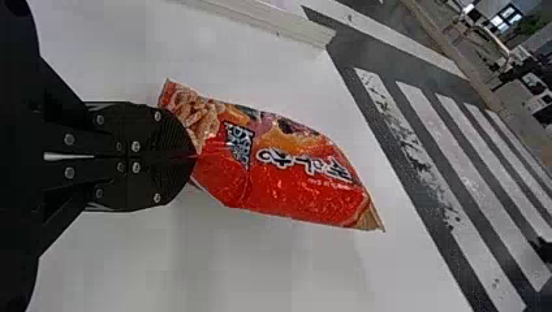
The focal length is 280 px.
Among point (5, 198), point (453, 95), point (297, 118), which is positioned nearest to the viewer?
point (5, 198)

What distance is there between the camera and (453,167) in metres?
2.67

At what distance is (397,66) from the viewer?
11.461 ft

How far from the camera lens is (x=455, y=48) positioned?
576.0 centimetres

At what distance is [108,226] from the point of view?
22.9 centimetres

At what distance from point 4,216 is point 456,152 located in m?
3.43

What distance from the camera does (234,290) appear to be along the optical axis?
0.25 m

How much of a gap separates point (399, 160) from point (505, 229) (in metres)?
1.33

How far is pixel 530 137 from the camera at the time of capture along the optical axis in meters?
5.32

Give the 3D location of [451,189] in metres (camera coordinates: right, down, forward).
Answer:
(1.440, 0.291, 2.372)

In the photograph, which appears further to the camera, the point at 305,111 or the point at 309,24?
the point at 309,24

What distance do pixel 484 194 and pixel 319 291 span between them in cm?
312.1

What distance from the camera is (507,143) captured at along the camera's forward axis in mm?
4339

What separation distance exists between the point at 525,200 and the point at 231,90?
4.13 m

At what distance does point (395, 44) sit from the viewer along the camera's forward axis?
4.00 metres

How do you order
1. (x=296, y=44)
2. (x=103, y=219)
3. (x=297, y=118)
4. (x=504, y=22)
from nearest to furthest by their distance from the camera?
(x=103, y=219) < (x=297, y=118) < (x=296, y=44) < (x=504, y=22)

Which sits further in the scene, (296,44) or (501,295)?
(501,295)

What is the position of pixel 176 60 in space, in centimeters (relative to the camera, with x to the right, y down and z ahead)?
(-13.7, -12.5, 37.2)

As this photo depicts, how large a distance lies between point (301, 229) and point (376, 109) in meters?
2.33

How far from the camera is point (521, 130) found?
529.1 centimetres

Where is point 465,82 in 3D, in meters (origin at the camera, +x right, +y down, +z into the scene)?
(3.441, -1.348, 5.218)

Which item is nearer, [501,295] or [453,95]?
[501,295]

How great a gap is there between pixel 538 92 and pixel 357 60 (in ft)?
22.25
